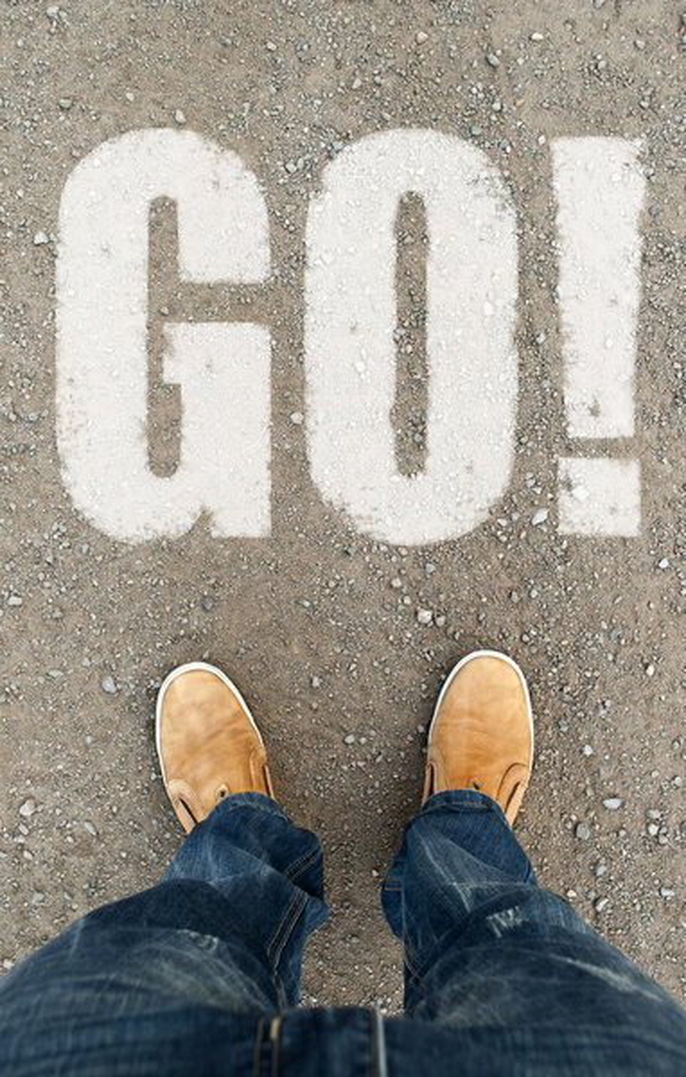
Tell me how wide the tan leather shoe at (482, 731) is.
102 mm
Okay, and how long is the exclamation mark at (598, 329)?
About 396 mm, I think.
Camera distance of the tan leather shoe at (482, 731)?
Looks like 880 mm.
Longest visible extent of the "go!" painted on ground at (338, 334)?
577 mm.
